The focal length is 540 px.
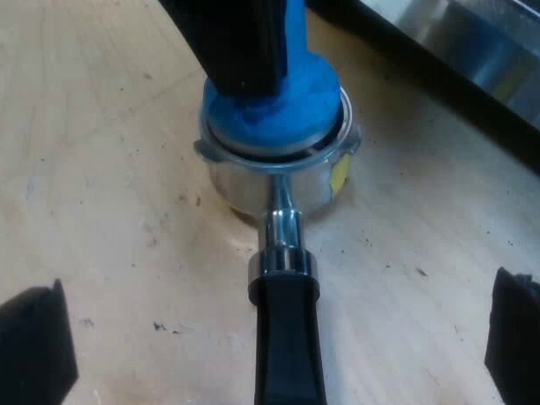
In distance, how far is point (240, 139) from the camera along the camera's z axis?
18.6 cm

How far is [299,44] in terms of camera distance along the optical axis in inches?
6.80

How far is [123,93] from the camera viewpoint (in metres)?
0.263

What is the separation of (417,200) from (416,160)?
0.88 inches

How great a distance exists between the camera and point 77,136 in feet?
0.815

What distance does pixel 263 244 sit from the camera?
211 mm

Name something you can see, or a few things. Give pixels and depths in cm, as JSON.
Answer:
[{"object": "wooden desk", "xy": [96, 125], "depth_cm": 25.2}, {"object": "dark handle", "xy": [286, 346], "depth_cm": 17.1}, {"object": "espresso machine", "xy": [467, 37], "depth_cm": 23.3}]

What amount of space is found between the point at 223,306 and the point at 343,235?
5.8cm

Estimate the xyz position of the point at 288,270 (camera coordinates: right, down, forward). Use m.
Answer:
(0.007, 0.024, 0.186)

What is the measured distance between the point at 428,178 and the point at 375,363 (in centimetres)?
9.0

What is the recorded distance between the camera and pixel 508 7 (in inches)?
8.77

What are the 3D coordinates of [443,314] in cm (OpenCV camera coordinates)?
(6.7, 4.3, 20.7)

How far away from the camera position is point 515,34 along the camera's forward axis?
0.219 meters

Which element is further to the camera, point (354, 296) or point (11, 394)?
point (354, 296)

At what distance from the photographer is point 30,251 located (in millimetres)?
216

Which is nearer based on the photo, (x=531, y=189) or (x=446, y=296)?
(x=446, y=296)

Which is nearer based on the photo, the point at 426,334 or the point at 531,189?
the point at 426,334
